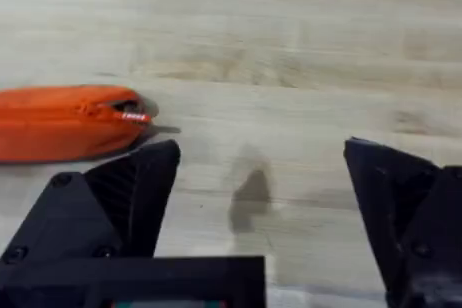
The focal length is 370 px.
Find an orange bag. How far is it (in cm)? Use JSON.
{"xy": [78, 122], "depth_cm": 35.2}
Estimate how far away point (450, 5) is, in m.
0.454
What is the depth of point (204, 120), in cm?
43.4
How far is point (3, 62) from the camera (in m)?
0.466
